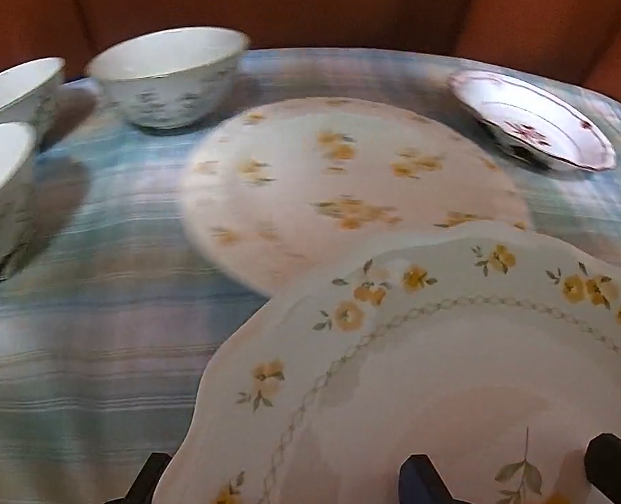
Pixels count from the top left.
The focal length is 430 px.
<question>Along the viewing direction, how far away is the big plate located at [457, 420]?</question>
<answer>About 0.124 m.</answer>
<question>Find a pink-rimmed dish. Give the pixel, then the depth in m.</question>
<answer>[536, 124], 0.393 m</answer>
